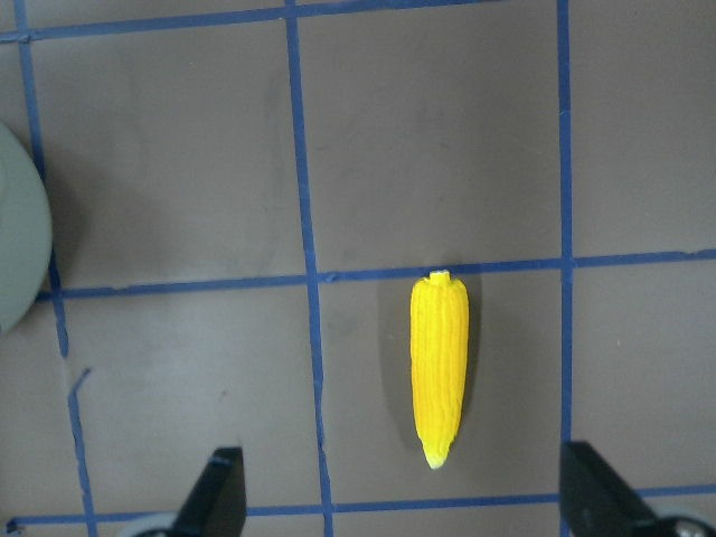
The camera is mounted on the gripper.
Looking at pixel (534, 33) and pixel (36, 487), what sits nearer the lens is pixel (534, 33).
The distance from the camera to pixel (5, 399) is 508 mm.
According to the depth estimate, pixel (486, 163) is 463 mm from the camera.
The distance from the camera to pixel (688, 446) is 500 mm.
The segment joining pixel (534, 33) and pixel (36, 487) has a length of 642 mm.
